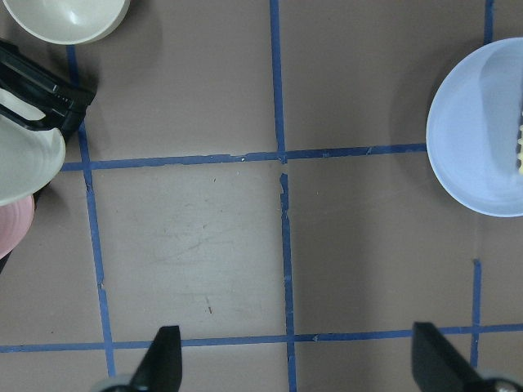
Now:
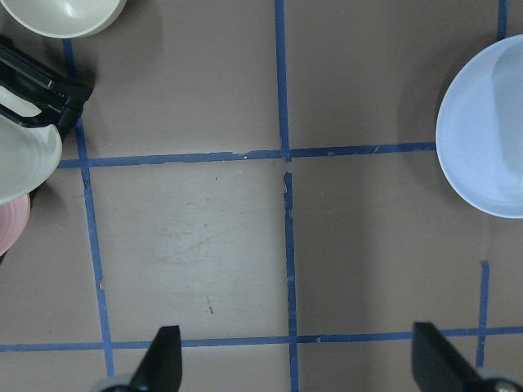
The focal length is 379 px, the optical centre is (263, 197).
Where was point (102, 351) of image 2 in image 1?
[103, 351]
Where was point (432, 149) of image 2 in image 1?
[423, 150]
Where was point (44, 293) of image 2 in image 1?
[46, 294]
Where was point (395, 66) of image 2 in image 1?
[386, 70]
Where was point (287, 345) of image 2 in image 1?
[284, 344]
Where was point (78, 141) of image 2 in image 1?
[80, 144]
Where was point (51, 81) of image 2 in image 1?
[56, 85]
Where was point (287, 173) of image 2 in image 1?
[283, 174]
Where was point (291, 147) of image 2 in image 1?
[287, 149]
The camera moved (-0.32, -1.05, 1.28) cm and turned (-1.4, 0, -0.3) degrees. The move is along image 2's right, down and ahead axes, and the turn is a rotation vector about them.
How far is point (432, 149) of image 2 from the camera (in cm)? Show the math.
In image 1: (423, 150)
Lens distortion: small
Corrected for the turn = (423, 150) rotated by (1.4, 0, 0.3) degrees = (424, 141)
Parallax in x = 424 − 432 = -8 px, too small to triangulate
Depth by eye ≈ 44.3 cm
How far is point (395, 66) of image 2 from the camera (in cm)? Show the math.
In image 1: (386, 70)
Lens distortion: small
Corrected for the turn = (386, 70) rotated by (1.4, 0, 0.3) degrees = (388, 60)
Parallax in x = 388 − 395 = -7 px, too small to triangulate
Depth by eye ≈ 42.7 cm
